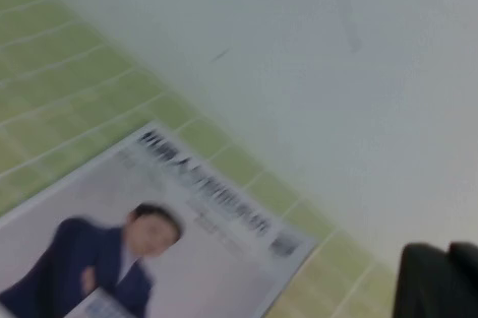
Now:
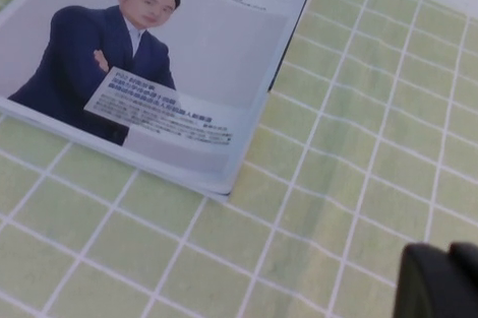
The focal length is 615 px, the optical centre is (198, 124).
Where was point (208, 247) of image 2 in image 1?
out of view
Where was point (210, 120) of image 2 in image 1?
out of view
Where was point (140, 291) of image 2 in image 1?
out of view
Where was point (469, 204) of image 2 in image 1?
out of view
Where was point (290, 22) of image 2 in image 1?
[277, 285]
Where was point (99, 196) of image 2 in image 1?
out of view
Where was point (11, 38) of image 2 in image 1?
[15, 236]
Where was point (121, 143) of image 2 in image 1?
out of view
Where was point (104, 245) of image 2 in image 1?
out of view
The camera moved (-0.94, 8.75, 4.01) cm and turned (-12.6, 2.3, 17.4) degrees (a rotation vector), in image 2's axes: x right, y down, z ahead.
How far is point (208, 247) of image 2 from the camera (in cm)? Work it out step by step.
Same point in image 1: out of view, so can't triangulate
Depth by eye ≈ 38.4 cm
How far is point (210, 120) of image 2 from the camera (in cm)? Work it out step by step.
Same point in image 1: out of view, so can't triangulate
Depth by eye ≈ 45.1 cm
